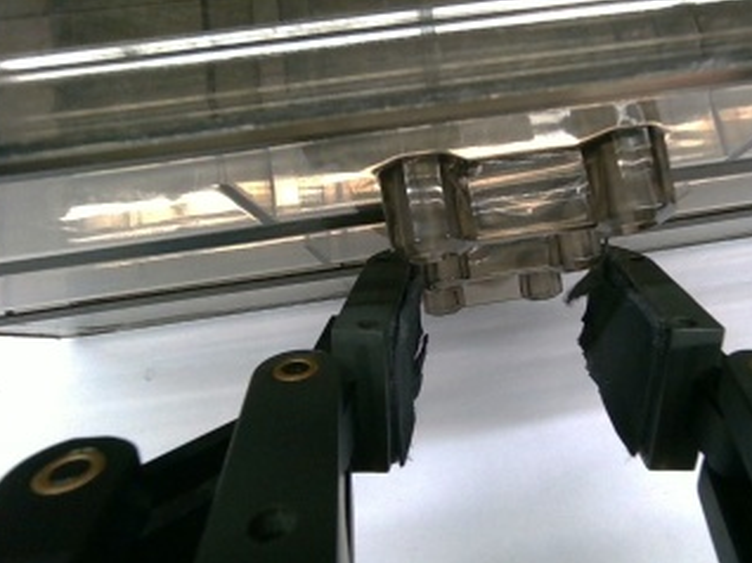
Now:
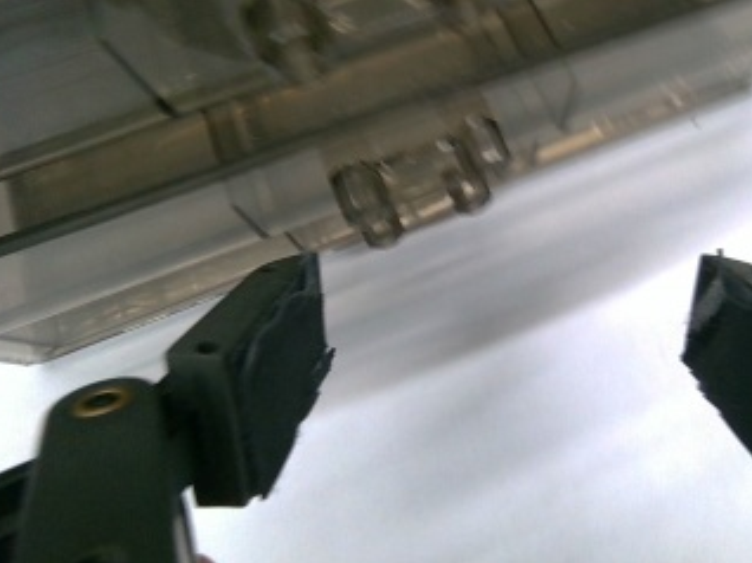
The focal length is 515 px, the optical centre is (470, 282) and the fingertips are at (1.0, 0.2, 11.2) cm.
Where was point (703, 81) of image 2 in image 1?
out of view
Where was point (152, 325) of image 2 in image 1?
[186, 323]
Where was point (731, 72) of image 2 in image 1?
out of view
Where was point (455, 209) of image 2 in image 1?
[520, 291]
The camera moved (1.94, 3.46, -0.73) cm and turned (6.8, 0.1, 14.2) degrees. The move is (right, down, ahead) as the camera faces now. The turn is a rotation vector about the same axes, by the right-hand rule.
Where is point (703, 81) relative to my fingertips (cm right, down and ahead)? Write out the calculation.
Match in image 1: out of view, so can't triangulate
Depth ≈ 14.7 cm
Right of the camera = (x − centre x) × depth ÷ focal length = (703 − 470) × 14.7 ÷ 515 = 6.7 cm
Down from the camera = (y − centre y) × depth ÷ focal length = (81 − 282) × 14.7 ÷ 515 = -5.7 cm
Offset = (right, down, depth) − fingertips = (6.7, -5.7, 14.7) − (1.0, 0.2, 11.2) = (5.7, -5.9, 3.5) cm
Would the fingertips close on that exact spot? no
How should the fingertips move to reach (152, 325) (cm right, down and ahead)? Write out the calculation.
Match in image 1: (186, 323)
Lens distortion: small
With the camera's turn undone = (186, 323) rotated by (-6.8, -0.1, -14.2) degrees = (205, 456)
Disparity in y = 456 − 325 = 131 px
Pixels from centre = 456 − 282 = 174 px
Depth = (focal length × move down − pixels from centre × move ahead) ÷ disparity = (515 × 3.46 − 174 × (-0.73)) ÷ 131 = (1781.9 − (-127.02)) ÷ 131 = 1908.92 ÷ 131 = 14.6 cm
Right of the camera = (x − centre x) × depth ÷ focal length = (152 − 470) × 14.6 ÷ 515 = -9.0 cm
Down from the camera = (y − centre y) × depth ÷ focal length = (325 − 282) × 14.6 ÷ 515 = 1.2 cm
Offset = (right, down, depth) − fingertips = (-9.0, 1.2, 14.6) − (1.0, 0.2, 11.2) = (-10.0, 1.0, 3.4) cm
Would the fingertips close on that exact spot? no
